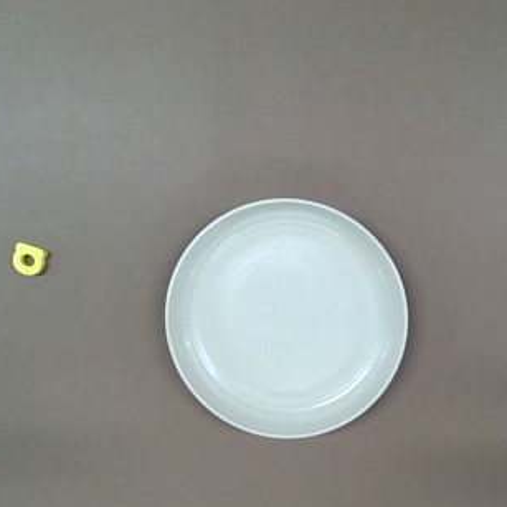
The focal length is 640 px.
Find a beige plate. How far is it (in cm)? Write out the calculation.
Position in the image: (286, 317)
Endpoints: (164, 318), (408, 318)
Size in pixels = 408 − 164 = 244 px
Real size ≈ 20.1 cm
Depth = focal length × real size ÷ size in pixels = 640 × 20.1 ÷ 244 = 52.7 cm
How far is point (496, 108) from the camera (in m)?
0.51
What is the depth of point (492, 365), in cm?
55.3
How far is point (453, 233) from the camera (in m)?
0.53
